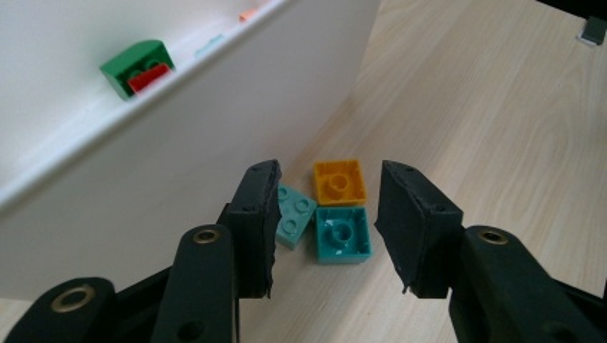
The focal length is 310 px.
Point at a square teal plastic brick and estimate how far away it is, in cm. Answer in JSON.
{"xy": [342, 226], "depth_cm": 19.8}
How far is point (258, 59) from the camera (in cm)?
10.7
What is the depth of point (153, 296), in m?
0.068
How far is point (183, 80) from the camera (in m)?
0.082
